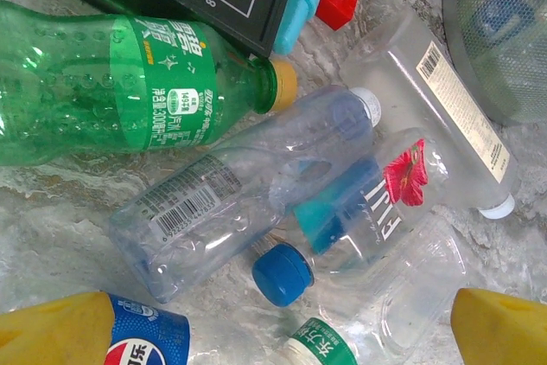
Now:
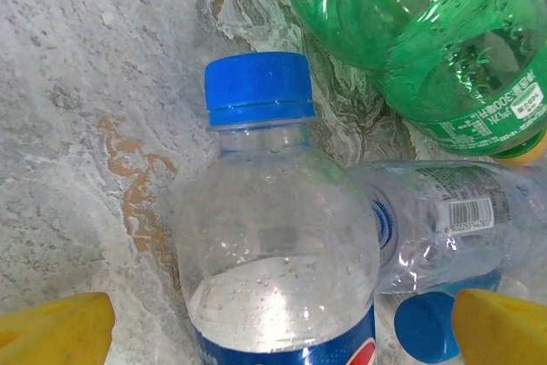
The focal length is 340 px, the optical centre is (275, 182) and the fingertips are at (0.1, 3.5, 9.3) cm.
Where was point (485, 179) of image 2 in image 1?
[204, 168]
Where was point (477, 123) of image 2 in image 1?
[167, 136]
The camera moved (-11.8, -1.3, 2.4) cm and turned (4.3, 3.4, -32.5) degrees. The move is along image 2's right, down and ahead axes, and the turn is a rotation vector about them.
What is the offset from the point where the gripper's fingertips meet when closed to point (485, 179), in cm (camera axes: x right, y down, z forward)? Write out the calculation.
Same point in image 1: (204, 168)
Lens distortion: small
Without the rotation = (204, 168) rotated by (-4.3, -3.4, 32.5) degrees = (196, 150)
Disparity in x = 196 - 485 = -289 px
Pixels from centre = 196 - 275 = -79 px
Depth = (focal length · move right - pixels from centre · move ahead) / disparity = (340 · (-11.8) - (-79) · 2.4) / (-289) = (-4012 - (-189.6)) / (-289) = -3822.4 / (-289) = 13.2 cm
Right of the camera = (x - centre x) · depth / focal length = (485 - 275) · 13.2 / 340 = 8.2 cm
Down from the camera = (y - centre y) · depth / focal length = (179 - 182) · 13.2 / 340 = -0.1 cm
Offset = (right, down, depth) - fingertips = (8.2, -0.1, 13.2) - (0.1, 3.5, 9.3) = (8.1, -3.6, 3.9) cm
Between the fingers? no
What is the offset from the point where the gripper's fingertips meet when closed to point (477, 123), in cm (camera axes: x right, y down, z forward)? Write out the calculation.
Same point in image 1: (167, 136)
Lens distortion: small
Without the rotation = (167, 136) rotated by (-4.3, -3.4, 32.5) degrees = (182, 103)
Disparity in x = 182 - 477 = -295 px
Pixels from centre = 182 - 275 = -93 px
Depth = (focal length · move right - pixels from centre · move ahead) / disparity = (340 · (-11.8) - (-93) · 2.4) / (-295) = (-4012 - (-223.2)) / (-295) = -3788.8 / (-295) = 12.8 cm
Right of the camera = (x - centre x) · depth / focal length = (477 - 275) · 12.8 / 340 = 7.6 cm
Down from the camera = (y - centre y) · depth / focal length = (123 - 182) · 12.8 / 340 = -2.2 cm
Offset = (right, down, depth) - fingertips = (7.6, -2.2, 12.8) - (0.1, 3.5, 9.3) = (7.5, -5.7, 3.5) cm
Between the fingers? no
